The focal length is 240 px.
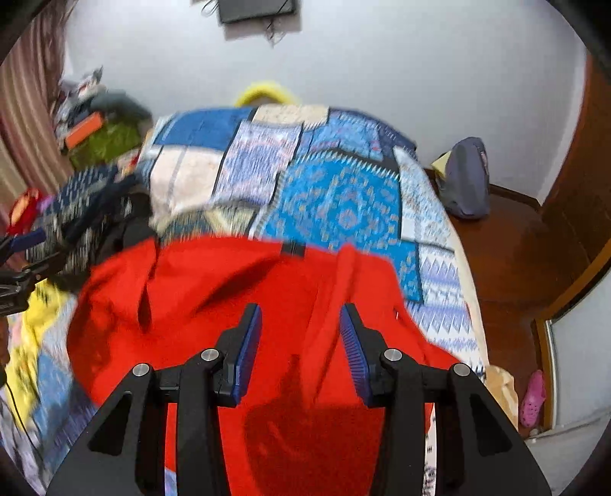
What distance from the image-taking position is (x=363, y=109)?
3.459 feet

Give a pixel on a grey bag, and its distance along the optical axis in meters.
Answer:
[466,179], 0.960 meters

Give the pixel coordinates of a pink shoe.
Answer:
[533, 397]

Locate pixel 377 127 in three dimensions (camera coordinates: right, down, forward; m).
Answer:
(0.207, -0.328, 0.527)

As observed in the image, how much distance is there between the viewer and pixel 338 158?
41.4 centimetres

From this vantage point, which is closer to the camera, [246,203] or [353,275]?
[353,275]

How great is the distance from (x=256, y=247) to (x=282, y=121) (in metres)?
0.44

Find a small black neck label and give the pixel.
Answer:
(293, 249)

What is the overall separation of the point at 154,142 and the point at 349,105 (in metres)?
1.00

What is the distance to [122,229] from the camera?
0.35 m

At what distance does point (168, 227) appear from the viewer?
14.44 inches

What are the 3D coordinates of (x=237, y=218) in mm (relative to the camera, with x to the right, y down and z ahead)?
(-89, -50, 335)

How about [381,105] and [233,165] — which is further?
[381,105]

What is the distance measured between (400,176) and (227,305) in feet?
1.31

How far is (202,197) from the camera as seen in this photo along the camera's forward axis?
1.546 feet

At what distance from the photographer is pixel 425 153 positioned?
116.2cm

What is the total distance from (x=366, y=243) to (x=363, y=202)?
0.254 feet

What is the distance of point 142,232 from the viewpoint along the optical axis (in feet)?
1.11

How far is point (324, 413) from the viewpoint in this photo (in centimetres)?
15.6

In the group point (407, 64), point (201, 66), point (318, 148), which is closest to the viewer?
point (318, 148)
